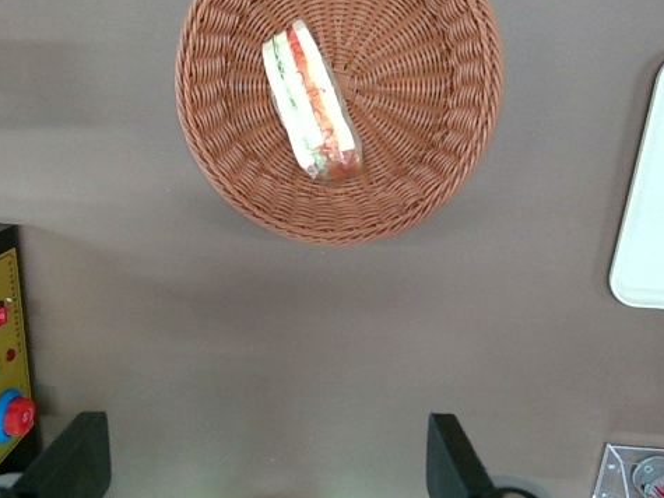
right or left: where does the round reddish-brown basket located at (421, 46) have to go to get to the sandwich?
Left.

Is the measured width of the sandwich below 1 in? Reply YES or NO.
NO.

